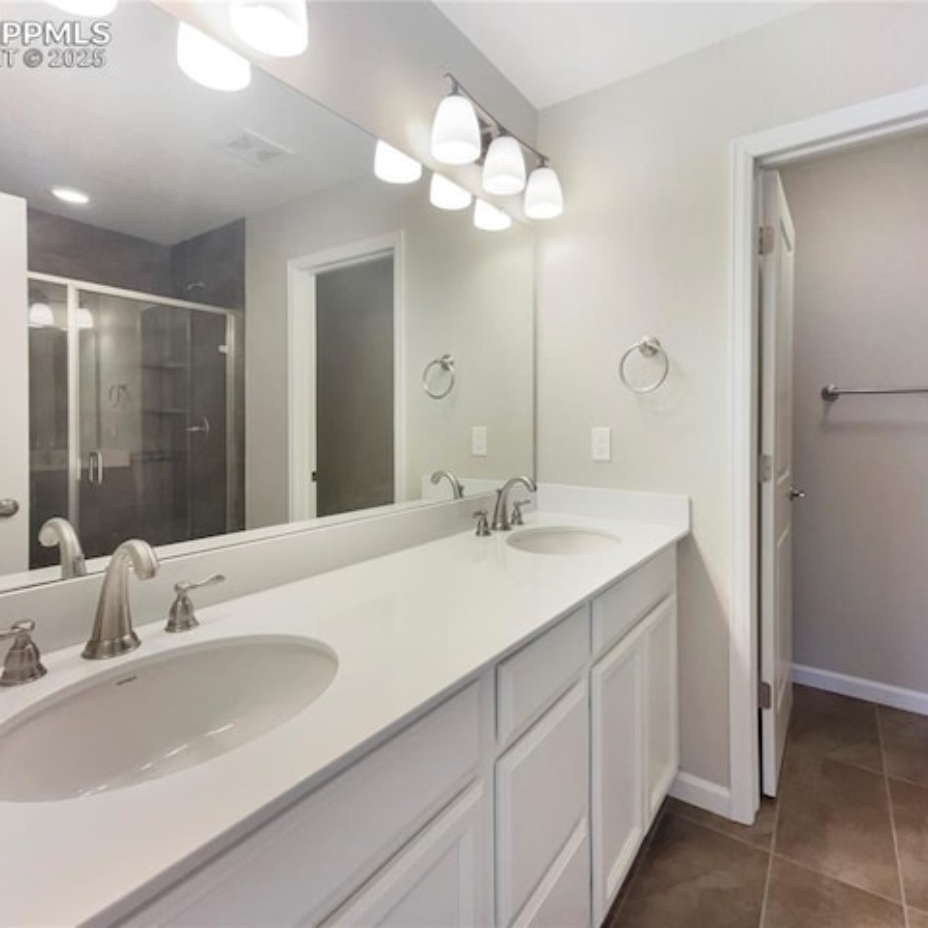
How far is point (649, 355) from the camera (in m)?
1.730
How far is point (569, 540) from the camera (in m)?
1.748
